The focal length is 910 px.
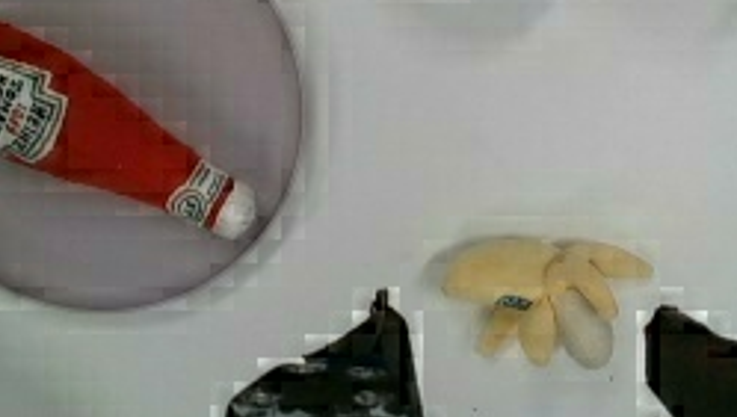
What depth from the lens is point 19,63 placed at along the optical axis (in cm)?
52.2

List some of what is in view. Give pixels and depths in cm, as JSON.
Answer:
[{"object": "banana", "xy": [543, 288], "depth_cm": 57.9}]

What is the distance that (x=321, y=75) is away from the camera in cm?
58.9

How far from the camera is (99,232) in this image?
0.576 metres

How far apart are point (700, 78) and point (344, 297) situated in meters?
0.268

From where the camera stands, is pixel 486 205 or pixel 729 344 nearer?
pixel 729 344

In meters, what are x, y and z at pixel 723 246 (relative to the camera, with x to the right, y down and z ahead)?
(0.228, 0.025, 0.593)

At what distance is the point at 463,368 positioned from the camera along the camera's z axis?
0.592 metres

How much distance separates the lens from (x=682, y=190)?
592 mm

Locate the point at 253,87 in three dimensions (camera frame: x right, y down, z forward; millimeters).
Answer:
(-71, -75, 560)

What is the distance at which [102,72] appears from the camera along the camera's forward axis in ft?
1.820

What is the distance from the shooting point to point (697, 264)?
593 mm

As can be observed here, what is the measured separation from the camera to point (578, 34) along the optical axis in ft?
1.926

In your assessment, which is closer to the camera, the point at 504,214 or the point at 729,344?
the point at 729,344

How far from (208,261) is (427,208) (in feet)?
0.469

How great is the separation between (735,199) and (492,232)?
15.7 centimetres

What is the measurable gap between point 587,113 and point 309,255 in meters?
0.201
